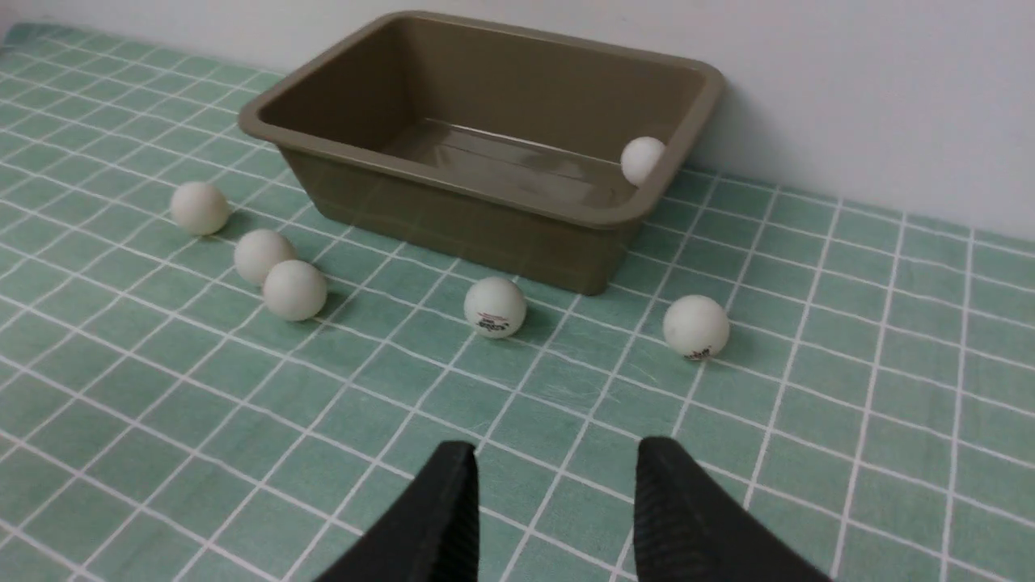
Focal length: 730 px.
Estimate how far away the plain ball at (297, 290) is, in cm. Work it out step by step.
Real size: about 4.0 cm
Edges: (263, 290), (327, 290)
Apparent size = 327 - 263 = 64 px
Distance = focal length * real size / apparent size = 730 * 4.0 / 64 = 45.6 cm
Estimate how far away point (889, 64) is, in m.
0.510
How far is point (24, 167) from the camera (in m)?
0.642
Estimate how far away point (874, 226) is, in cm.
55.5
